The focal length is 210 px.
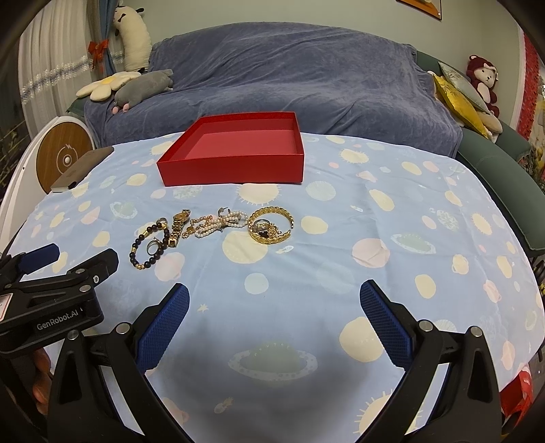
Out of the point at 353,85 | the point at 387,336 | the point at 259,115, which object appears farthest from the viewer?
the point at 353,85

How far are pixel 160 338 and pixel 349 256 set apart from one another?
209mm

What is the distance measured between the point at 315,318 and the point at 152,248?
0.208m

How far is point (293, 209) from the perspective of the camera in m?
0.285

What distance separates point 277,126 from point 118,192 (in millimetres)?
393

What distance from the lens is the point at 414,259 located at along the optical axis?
0.720 ft

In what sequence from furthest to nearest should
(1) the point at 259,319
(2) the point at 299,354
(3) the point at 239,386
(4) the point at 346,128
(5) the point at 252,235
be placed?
1. (4) the point at 346,128
2. (5) the point at 252,235
3. (1) the point at 259,319
4. (2) the point at 299,354
5. (3) the point at 239,386

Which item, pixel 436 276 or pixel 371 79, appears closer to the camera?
pixel 436 276

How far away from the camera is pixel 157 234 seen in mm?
253

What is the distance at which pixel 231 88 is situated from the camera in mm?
953

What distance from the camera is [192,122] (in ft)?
2.859

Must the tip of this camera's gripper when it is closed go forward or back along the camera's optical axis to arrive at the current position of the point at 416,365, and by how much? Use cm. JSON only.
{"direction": "back", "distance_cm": 8.6}

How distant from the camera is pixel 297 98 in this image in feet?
2.661

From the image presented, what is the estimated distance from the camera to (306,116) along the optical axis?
2.702 feet

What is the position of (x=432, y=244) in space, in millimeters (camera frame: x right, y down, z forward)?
(228, 34, 234)

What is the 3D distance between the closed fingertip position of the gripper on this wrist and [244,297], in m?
0.081

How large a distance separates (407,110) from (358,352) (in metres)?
1.101

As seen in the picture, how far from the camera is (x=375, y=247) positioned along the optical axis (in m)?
0.236

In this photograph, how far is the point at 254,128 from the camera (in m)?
0.488

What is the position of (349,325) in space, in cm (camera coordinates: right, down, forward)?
(7.2, 9.8, 17.0)

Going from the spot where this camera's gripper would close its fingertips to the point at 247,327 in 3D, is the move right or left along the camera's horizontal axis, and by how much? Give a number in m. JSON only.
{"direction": "left", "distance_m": 0.024}

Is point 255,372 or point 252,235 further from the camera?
point 252,235

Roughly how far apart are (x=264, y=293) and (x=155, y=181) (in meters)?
0.293

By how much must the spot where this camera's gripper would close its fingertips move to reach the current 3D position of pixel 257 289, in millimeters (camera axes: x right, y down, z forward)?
(-17, 32, 72)

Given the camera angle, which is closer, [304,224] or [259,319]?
[259,319]

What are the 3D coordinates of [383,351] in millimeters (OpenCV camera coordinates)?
(102, 120, 147)

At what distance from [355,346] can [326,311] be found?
0.045 m
